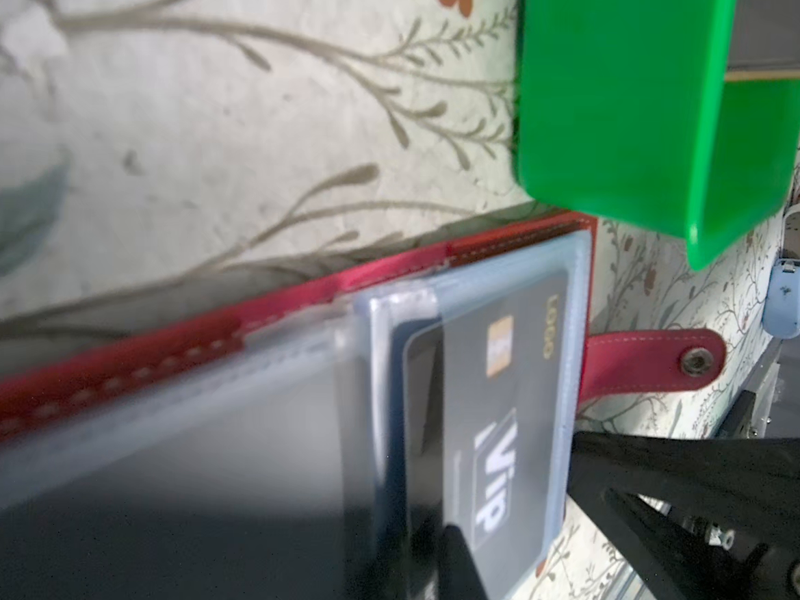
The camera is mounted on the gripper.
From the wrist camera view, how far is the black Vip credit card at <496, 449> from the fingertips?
1.1in.
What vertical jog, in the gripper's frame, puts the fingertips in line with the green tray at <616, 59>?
Up 3.4in.
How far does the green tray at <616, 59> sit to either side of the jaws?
Right 1.3in.
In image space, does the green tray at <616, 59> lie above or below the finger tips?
Above.
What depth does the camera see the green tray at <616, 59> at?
3.1in.
